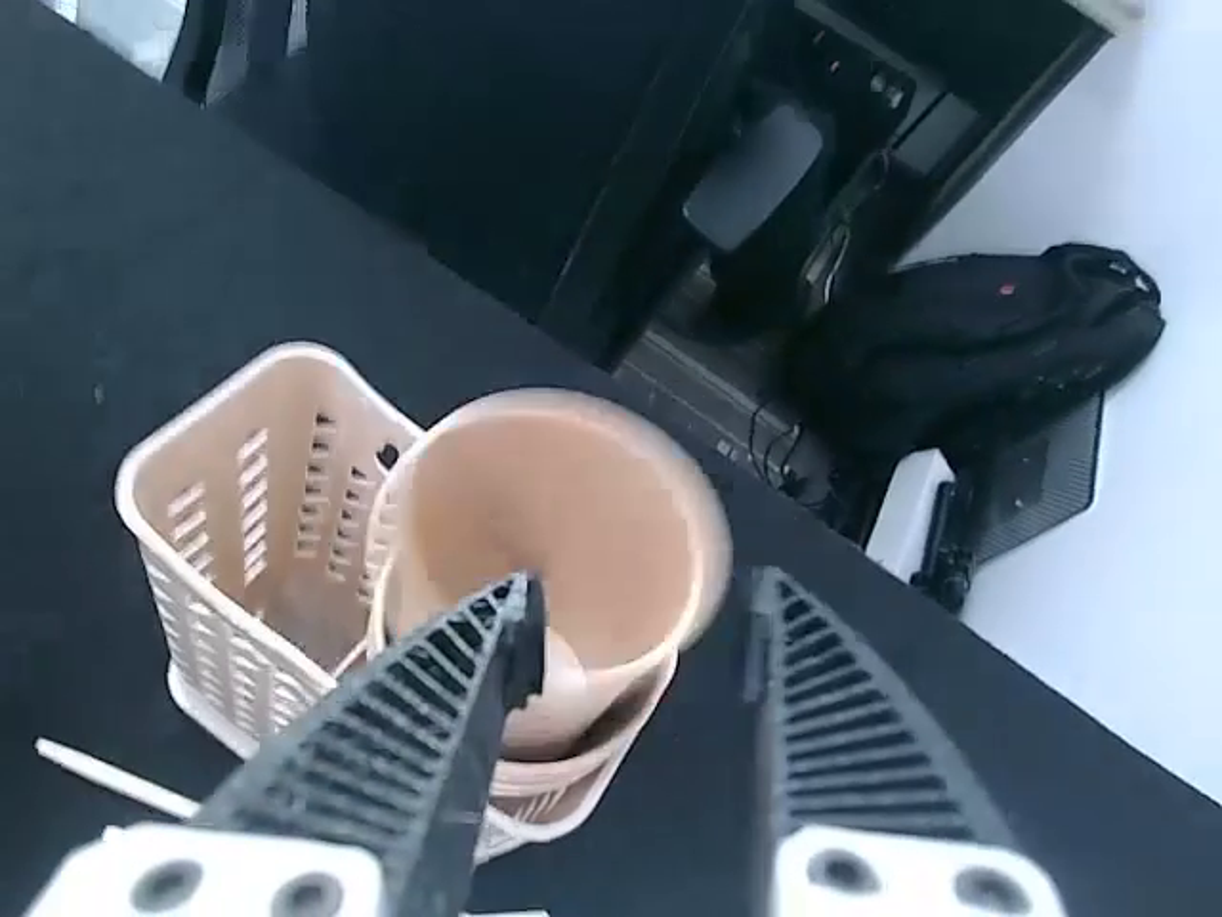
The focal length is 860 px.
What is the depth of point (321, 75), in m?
0.640
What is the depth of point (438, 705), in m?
0.102
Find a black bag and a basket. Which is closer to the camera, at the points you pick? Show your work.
Black bag: at (969, 352), depth ≈ 99.3 cm
Basket: at (243, 501), depth ≈ 29.4 cm
Compare the depths: 29.4 < 99.3
Closer: basket
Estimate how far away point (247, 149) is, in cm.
48.3
